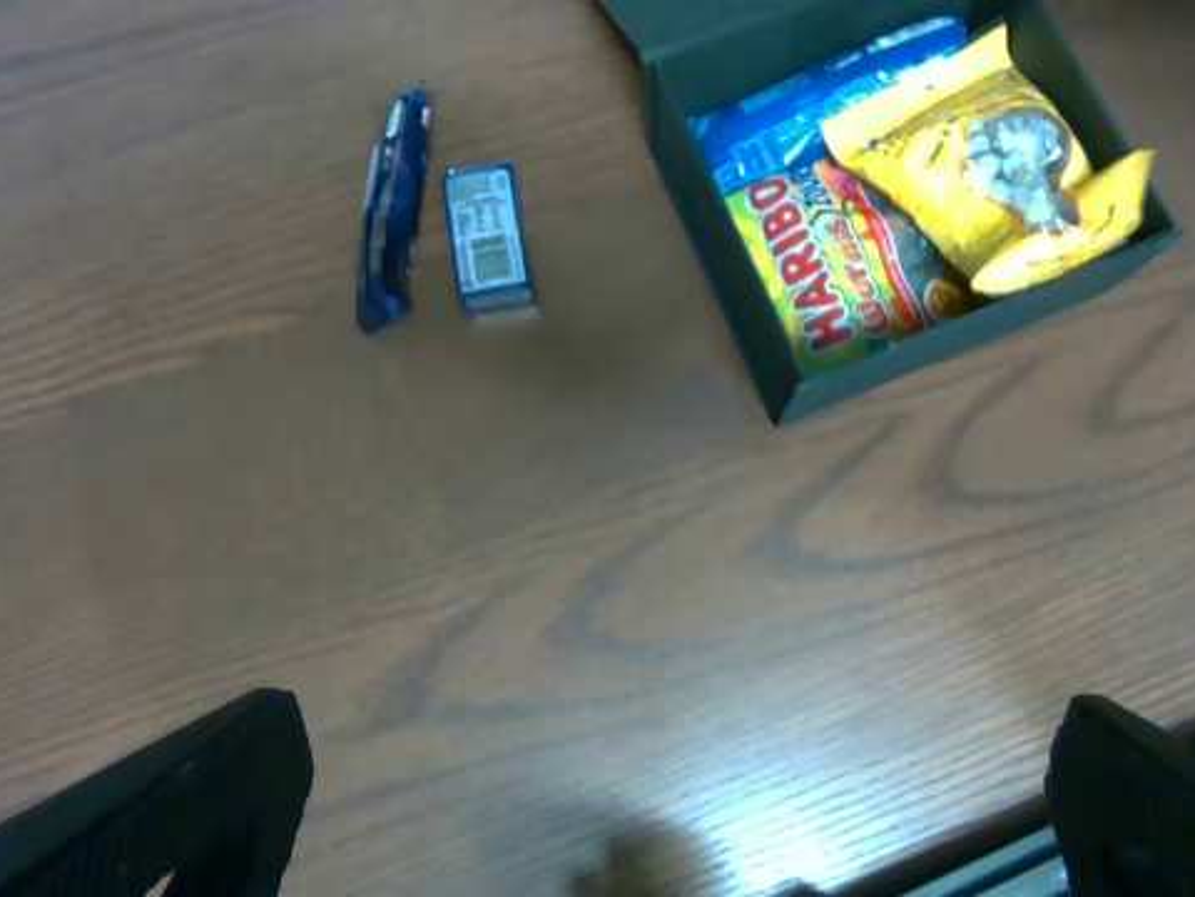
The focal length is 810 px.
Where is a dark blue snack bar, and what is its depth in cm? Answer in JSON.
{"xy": [397, 175], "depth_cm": 43.9}
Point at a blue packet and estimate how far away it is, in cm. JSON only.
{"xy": [755, 135], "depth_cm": 42.8}
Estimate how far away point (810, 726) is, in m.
0.404
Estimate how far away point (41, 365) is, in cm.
44.6
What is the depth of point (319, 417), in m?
0.439
